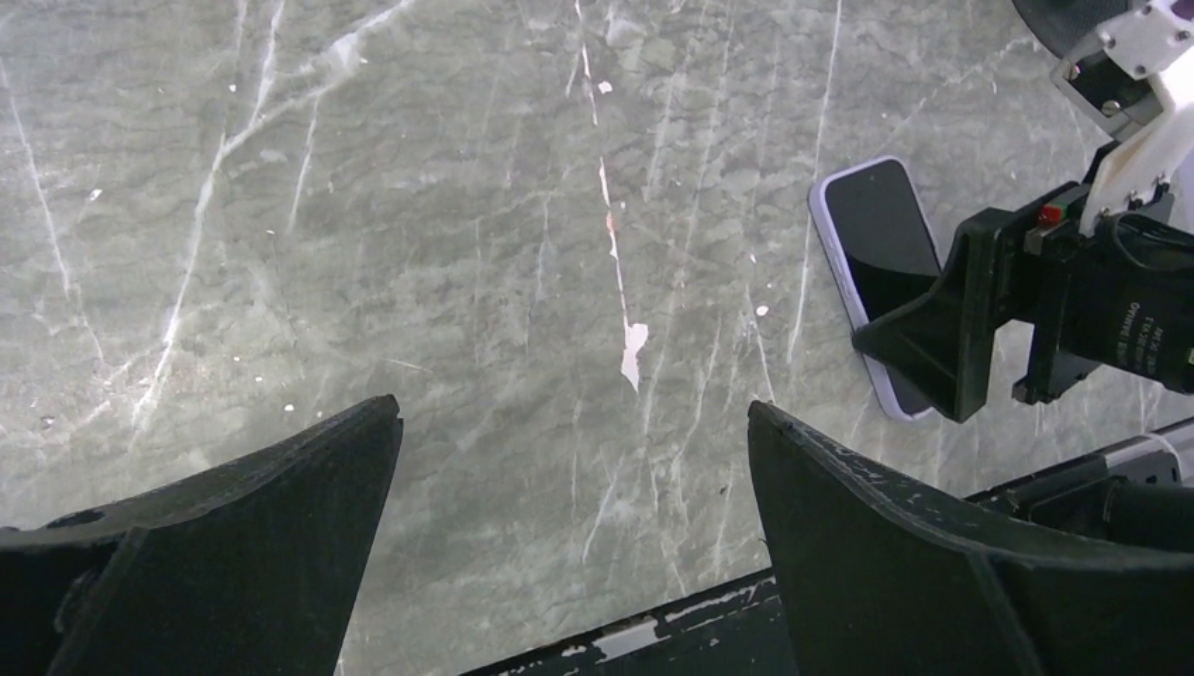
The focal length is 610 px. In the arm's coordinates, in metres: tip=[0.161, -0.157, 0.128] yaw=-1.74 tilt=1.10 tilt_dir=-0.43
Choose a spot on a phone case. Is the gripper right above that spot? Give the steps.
Phone case: at (818, 204)
Where the gripper would land: (454, 421)
Gap right in the picture ≈ 0.203 m
Gap up in the picture ≈ 0.128 m
Picture right, in the arm's axes = (cos(yaw), sin(yaw)) = (cos(-1.74), sin(-1.74)) = (-0.168, -0.986)
Picture up, in the arm's axes = (-sin(yaw), cos(yaw)) = (0.986, -0.168)
Move = gap right × picture right + gap up × picture up = 0.203 × (-0.168, -0.986) + 0.128 × (0.986, -0.168) = (0.092, -0.222) m
Target = tip + move = (0.161, -0.157) + (0.092, -0.222) = (0.253, -0.379) m
Distance to move = √(0.092² + (-0.222)²) = 0.240 m
Lined up (within 0.02 m)? 0.240 ≥ 0.02, so no
